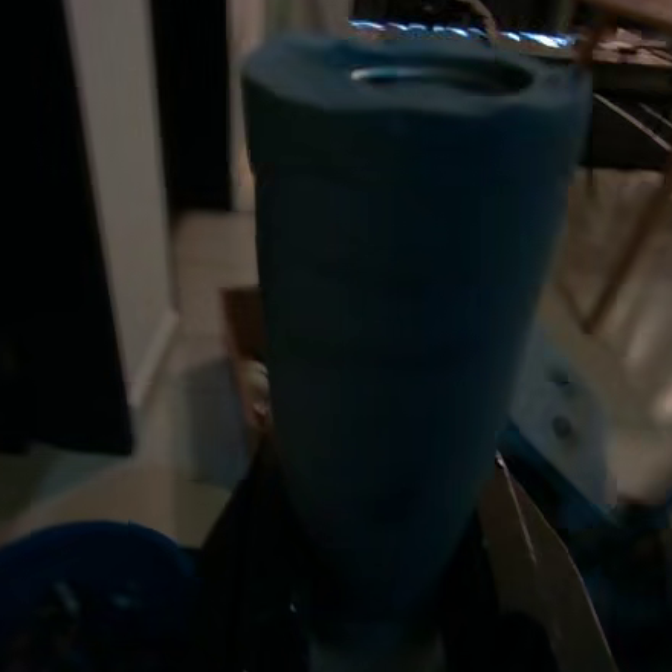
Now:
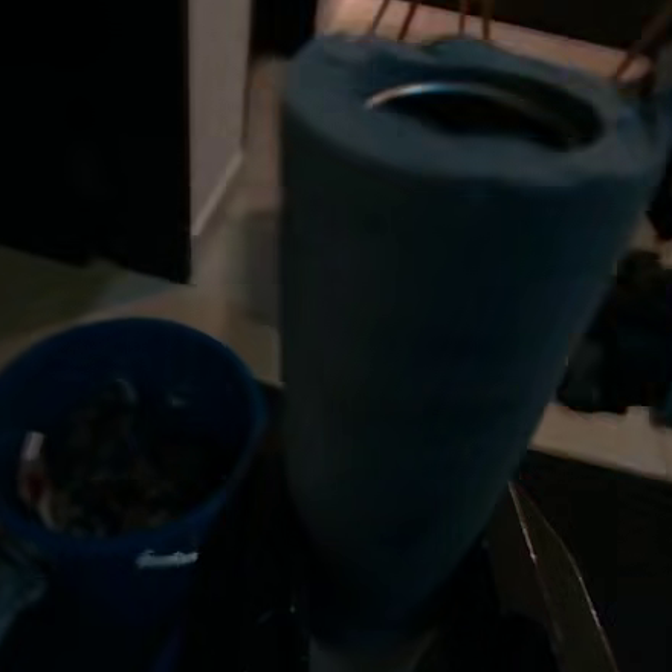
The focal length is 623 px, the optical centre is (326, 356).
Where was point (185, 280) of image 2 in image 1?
[129, 451]
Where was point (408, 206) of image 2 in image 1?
on the gripper
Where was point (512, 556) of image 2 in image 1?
on the gripper
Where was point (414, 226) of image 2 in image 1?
on the gripper
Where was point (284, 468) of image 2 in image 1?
on the gripper
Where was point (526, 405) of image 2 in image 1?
on the gripper
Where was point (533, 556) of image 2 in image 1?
on the gripper
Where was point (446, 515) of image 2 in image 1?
on the gripper
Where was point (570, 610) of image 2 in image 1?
on the gripper
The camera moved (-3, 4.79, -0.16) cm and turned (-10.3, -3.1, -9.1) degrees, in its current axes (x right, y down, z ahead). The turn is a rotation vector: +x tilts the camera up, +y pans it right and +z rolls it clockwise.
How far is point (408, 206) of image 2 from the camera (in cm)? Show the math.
Match in image 1: it moves with the camera, so can't triangulate
Depth by eye ≈ 4.8 cm
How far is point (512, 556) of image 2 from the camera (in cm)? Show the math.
Match in image 1: it moves with the camera, so can't triangulate
Depth by eye ≈ 6.7 cm
